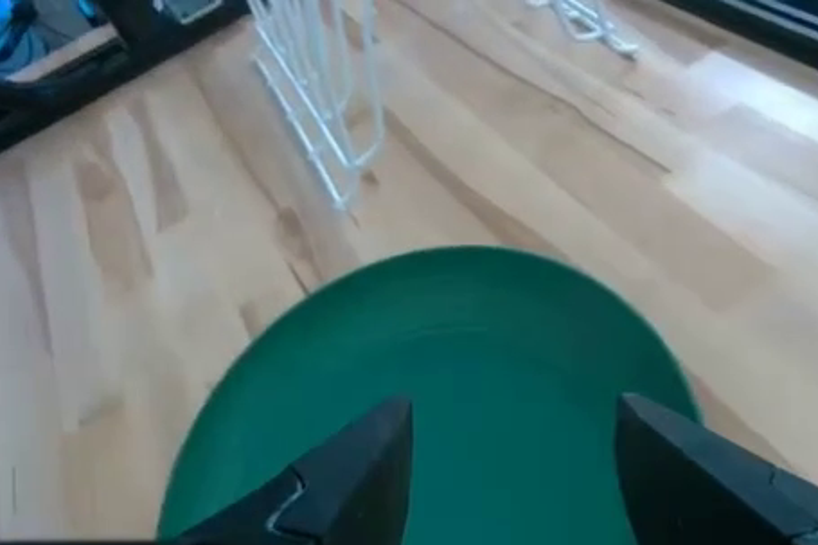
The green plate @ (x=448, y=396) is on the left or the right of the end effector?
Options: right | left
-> left
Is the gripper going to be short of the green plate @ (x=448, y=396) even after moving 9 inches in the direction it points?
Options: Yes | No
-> No
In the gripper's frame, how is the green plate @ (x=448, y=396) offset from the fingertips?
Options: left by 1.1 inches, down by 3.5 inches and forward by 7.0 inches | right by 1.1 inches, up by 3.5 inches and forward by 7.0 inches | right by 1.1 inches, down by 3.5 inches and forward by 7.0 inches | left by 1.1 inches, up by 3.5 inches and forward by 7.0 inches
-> left by 1.1 inches, down by 3.5 inches and forward by 7.0 inches
